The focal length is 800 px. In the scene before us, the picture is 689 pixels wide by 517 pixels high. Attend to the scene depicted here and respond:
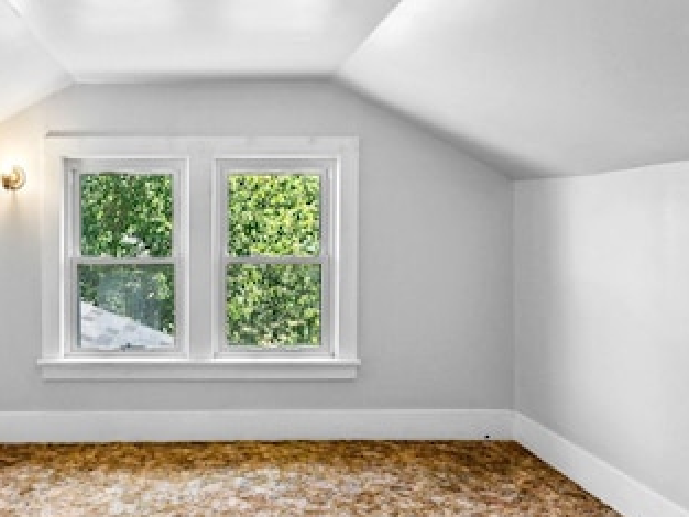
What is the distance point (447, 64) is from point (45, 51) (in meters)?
1.80

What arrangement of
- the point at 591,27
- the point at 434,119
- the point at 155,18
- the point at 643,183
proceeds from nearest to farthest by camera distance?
1. the point at 591,27
2. the point at 155,18
3. the point at 643,183
4. the point at 434,119

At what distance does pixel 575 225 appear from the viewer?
4.15 metres

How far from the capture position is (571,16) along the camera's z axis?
2.44 m

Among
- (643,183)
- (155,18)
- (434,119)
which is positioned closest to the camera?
(155,18)

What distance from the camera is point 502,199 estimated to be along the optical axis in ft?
15.8

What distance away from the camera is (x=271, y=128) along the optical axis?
14.9ft

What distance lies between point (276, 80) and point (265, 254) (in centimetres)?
102

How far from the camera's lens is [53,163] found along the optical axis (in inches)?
169

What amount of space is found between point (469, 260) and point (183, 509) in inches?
86.3

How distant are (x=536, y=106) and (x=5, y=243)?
2.88 metres

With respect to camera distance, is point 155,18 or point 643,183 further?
point 643,183

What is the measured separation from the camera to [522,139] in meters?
3.90

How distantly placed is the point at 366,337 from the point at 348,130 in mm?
1192

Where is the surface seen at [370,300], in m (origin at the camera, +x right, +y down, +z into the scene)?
(0.14, 0.24, 4.68)

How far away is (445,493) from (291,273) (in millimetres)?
1539

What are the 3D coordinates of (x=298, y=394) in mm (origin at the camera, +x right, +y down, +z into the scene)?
(-278, 781, 4631)

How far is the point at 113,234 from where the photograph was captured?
4.56 meters

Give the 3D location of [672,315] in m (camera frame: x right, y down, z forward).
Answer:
(1.26, 0.22, 3.42)

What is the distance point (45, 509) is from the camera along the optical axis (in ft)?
11.2

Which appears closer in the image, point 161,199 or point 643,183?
point 643,183

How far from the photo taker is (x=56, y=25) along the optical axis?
9.97ft

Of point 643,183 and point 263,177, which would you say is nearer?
point 643,183
